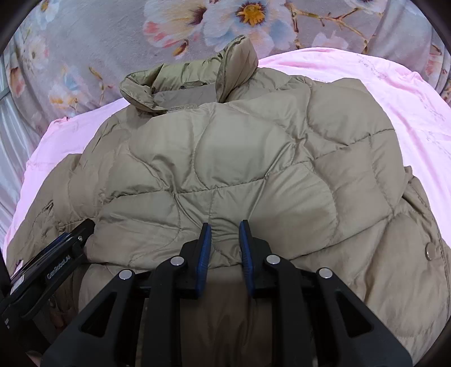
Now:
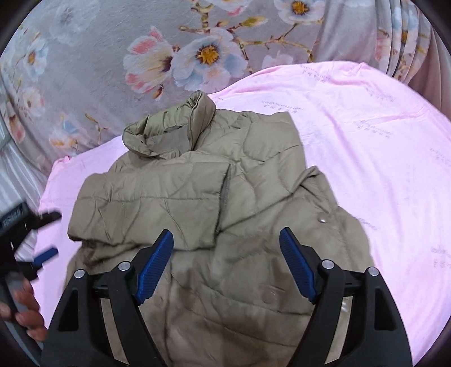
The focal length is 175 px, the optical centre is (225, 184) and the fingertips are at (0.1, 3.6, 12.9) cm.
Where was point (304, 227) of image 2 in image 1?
[418, 272]
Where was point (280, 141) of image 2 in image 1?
[368, 117]
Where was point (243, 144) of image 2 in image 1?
[307, 112]
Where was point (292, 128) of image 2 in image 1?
[375, 103]
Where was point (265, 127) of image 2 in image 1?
[339, 92]
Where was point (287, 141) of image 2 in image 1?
[379, 120]
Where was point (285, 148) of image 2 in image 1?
[377, 130]
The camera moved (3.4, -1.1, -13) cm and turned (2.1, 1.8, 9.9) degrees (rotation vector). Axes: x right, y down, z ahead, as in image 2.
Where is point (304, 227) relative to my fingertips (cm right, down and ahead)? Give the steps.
In image 1: (418, 272)
Lens distortion: too large to triangulate
Depth by eye ≈ 16.3 cm
Right of the camera ≈ 8.2 cm
Down from the camera ≈ 4.4 cm
From the fingertips = (right, down, depth) − fingertips = (8.2, 4.4, 16.3) − (0.1, 3.6, 12.9) = (8.1, 0.8, 3.4) cm
Is that point where the fingertips would close? no
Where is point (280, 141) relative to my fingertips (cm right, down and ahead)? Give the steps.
In image 1: (368, 117)
Lens distortion: too large to triangulate
Depth by eye ≈ 24.1 cm
Right of the camera ≈ 8.0 cm
Down from the camera ≈ -6.3 cm
From the fingertips = (right, down, depth) − fingertips = (8.0, -6.3, 24.1) − (0.1, 3.6, 12.9) = (7.9, -9.9, 11.2) cm
Is that point where the fingertips would close? no
